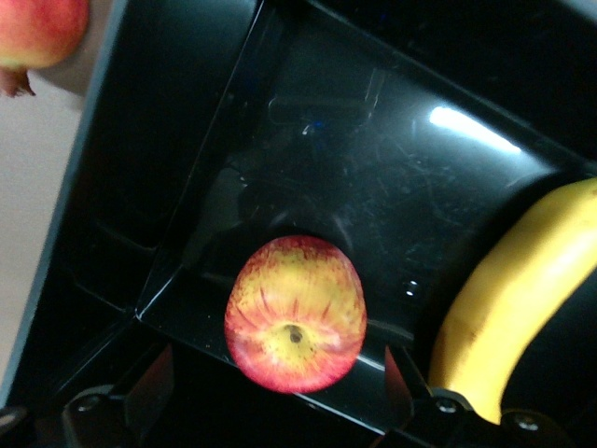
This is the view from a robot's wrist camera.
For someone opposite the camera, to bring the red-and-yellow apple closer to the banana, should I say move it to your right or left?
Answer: left
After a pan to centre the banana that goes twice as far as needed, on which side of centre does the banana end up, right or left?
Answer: left
